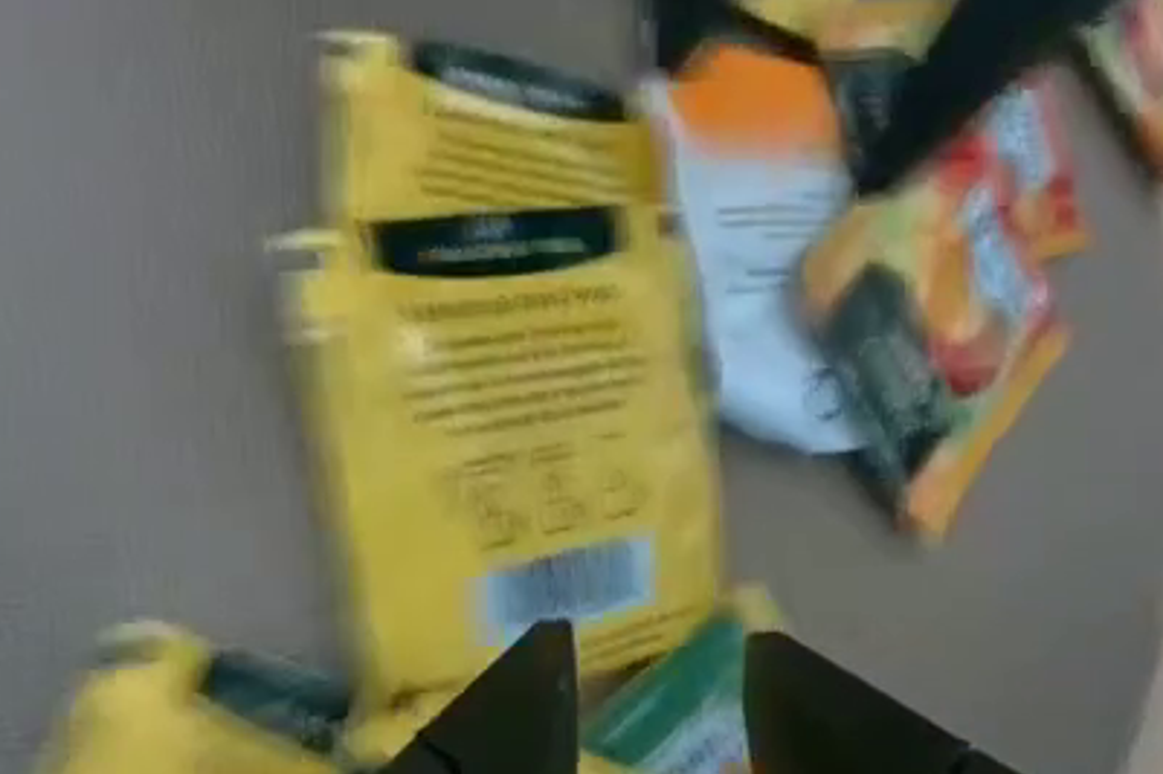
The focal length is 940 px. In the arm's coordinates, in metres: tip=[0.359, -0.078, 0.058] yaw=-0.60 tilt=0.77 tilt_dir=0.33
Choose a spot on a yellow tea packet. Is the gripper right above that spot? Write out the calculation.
Yellow tea packet: at (468, 131)
Going straight down, the gripper lands at: (507, 686)
Error right in the picture ≈ -0.015 m
Error up in the picture ≈ 0.086 m
Picture right, in the arm's axes = (cos(yaw), sin(yaw)) = (cos(-0.60), sin(-0.60)) = (0.825, -0.565)
Picture up, in the arm's axes = (-sin(yaw), cos(yaw)) = (0.565, 0.825)
Move = error right × picture right + error up × picture up = -0.015 × (0.825, -0.565) + 0.086 × (0.565, 0.825) = (0.036, 0.079) m
Goal = tip + move = (0.359, -0.078) + (0.036, 0.079) = (0.395, 0.001) m
Distance to move = √(0.036² + 0.079²) = 0.087 m
Lined up (within 0.02 m)? 0.087 ≥ 0.02, so no
